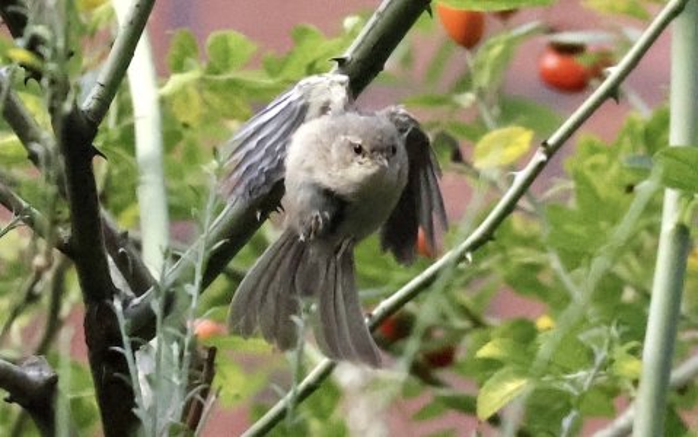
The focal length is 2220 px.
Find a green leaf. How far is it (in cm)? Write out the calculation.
Pixel: (499, 56)
Opposite edges: (472, 85), (534, 22)
Apparent span = √((534 - 472)² + (85 - 22)²) = 88 px
Real span ≈ 3.0 cm
Distance = focal length × real span / apparent span = 2220 × 3.0 / 88 = 75.7 cm
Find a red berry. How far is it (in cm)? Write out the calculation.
Pixel: (564, 67)
Opposite edges: (545, 50), (585, 88)
Apparent span = √((585 - 545)² + (88 - 50)²) = 55 px
Real span ≈ 2.1 cm
Distance = focal length × real span / apparent span = 2220 × 2.1 / 55 = 84.8 cm
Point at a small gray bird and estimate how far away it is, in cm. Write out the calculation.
Pixel: (328, 209)
Opposite edges: (293, 345), (346, 77)
Apparent span = √((346 - 293)² + (345 - 77)²) = 273 px
Real span ≈ 7.1 cm
Distance = focal length × real span / apparent span = 2220 × 7.1 / 273 = 57.7 cm
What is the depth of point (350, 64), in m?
0.540
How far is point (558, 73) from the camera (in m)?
0.869
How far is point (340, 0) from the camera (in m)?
1.006
